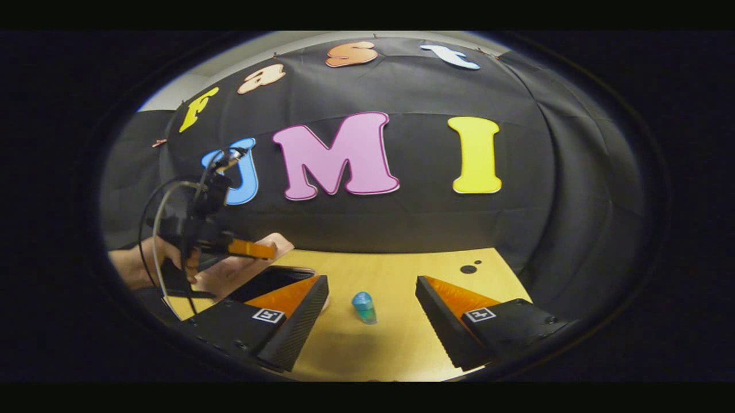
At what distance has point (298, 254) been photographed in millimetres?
710

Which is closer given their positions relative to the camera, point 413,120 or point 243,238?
point 413,120

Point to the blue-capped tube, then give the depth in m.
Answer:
[363,307], 0.280 m

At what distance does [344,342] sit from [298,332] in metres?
0.300

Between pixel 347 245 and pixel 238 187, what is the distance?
54.8 centimetres

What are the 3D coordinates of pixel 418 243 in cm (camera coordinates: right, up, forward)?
(17.9, -9.3, 59.2)

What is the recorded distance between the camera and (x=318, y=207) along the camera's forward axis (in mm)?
565

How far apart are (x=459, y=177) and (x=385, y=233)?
31.8cm

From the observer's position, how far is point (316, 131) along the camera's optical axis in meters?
0.428

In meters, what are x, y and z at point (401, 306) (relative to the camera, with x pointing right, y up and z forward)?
(0.082, -0.239, 0.369)

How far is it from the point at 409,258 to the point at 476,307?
527mm

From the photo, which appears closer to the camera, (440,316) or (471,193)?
(440,316)

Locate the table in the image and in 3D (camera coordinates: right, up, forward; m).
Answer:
(402, 269), at (0.110, -0.180, 0.531)

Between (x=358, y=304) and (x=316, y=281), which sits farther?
(x=358, y=304)

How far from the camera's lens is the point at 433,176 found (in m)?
0.460

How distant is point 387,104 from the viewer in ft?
1.203

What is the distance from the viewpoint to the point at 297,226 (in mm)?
624

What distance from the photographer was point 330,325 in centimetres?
32.3

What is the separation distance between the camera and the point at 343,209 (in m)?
0.556

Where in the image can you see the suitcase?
(247, 269)
